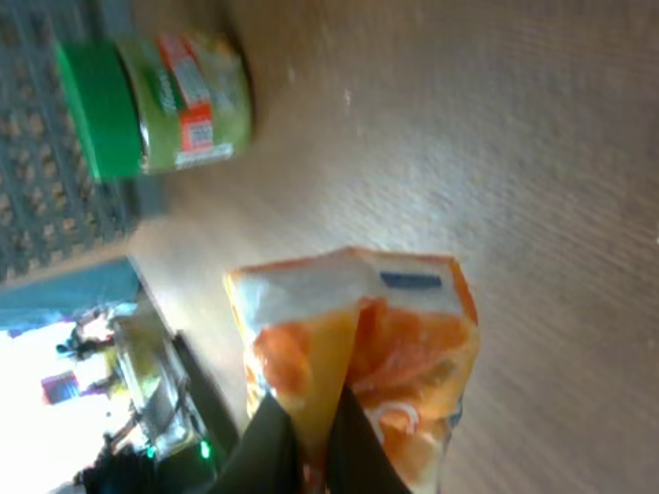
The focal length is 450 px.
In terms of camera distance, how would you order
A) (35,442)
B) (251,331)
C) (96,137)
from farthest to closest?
(35,442) → (96,137) → (251,331)

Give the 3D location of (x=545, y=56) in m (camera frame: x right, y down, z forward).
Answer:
(0.051, -0.045, 0.108)

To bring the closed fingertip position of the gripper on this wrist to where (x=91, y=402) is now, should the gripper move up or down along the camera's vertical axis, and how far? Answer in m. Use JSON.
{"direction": "down", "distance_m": 0.713}

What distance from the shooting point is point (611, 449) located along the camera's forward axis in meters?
0.12

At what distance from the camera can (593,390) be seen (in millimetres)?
122

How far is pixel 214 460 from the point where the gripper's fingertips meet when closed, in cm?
47.3

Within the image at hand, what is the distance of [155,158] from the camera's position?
22.0 centimetres

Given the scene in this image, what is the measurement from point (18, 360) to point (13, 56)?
6.821 feet

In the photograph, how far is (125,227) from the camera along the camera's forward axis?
48.3 centimetres

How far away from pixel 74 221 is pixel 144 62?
0.30 m

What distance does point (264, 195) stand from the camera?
26.2cm

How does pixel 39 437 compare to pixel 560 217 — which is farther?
pixel 39 437

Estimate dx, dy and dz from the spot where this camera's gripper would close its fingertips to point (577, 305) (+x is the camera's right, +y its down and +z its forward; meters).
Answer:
(0.069, -0.019, 0.024)

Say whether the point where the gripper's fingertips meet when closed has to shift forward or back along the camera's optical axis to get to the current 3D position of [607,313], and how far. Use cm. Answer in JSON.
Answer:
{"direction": "forward", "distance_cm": 1.9}

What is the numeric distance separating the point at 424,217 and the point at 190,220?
0.30m

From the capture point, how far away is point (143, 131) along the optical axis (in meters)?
0.21

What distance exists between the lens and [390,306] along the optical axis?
9.1 cm

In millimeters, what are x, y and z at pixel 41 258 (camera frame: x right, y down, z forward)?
(-291, 12, 433)

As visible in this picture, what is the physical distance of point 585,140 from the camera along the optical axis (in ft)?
0.35

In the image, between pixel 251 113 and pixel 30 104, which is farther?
pixel 30 104

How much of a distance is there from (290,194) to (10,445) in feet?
7.79

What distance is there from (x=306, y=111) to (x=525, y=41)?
10.6 centimetres

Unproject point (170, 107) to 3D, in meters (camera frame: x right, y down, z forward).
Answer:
(-0.076, -0.067, 0.209)

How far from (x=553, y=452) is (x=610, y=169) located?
88 mm

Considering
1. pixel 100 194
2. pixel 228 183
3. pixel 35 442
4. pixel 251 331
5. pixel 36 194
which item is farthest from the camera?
pixel 35 442

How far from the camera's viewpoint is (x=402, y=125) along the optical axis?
15.3cm

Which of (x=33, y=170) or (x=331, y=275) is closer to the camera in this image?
(x=331, y=275)
